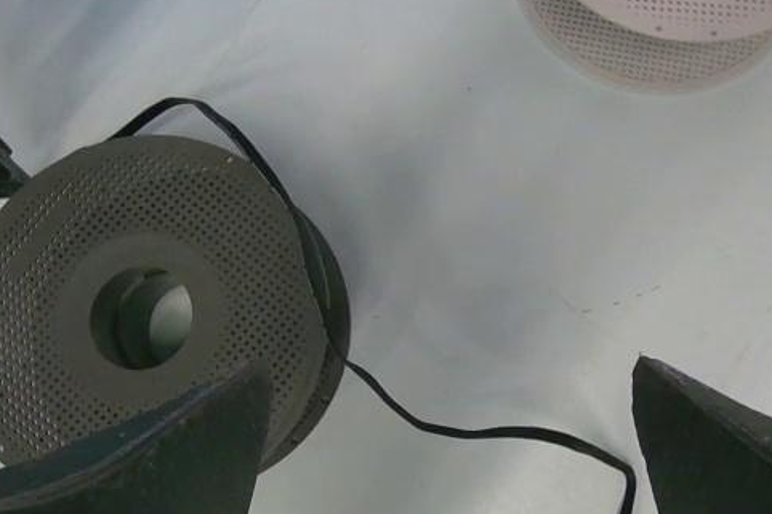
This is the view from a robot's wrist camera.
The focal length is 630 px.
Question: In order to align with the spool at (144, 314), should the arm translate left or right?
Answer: left

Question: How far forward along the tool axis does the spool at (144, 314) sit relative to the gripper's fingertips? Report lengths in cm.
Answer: 14.7 centimeters

